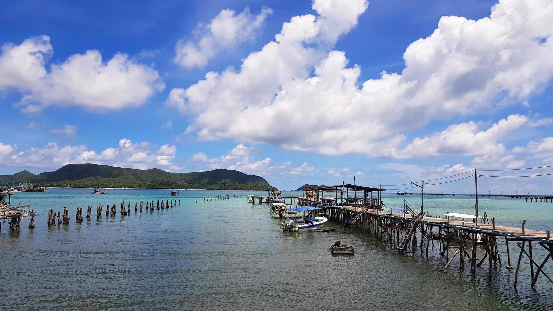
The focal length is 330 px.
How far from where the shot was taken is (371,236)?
43.9m

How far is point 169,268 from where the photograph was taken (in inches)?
999

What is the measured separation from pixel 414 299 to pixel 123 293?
695 inches

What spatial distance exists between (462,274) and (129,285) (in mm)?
24073

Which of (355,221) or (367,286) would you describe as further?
(355,221)

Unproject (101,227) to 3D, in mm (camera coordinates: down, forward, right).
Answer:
(10552, 47518, -25409)

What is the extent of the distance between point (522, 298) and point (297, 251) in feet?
59.1

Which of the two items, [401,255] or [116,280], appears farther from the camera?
[401,255]

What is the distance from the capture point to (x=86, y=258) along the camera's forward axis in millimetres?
28061

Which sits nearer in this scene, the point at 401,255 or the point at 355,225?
the point at 401,255

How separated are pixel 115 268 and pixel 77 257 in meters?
5.99

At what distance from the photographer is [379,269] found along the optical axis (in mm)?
26130

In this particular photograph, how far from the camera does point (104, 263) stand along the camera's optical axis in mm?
26360

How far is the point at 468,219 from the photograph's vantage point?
72262 mm

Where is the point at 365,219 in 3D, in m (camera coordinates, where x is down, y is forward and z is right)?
(10.39, 53.18, 14.56)

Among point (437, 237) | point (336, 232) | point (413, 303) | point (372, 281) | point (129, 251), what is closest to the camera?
point (413, 303)

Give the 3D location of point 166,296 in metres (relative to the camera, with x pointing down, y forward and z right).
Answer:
(8.49, 19.65, -6.64)

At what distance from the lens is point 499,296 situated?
2015cm

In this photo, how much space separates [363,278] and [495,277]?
9.82m

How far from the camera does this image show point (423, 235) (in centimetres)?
3794

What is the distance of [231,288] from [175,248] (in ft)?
45.8

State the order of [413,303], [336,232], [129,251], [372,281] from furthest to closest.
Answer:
[336,232], [129,251], [372,281], [413,303]

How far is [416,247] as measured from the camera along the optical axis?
34.5 m
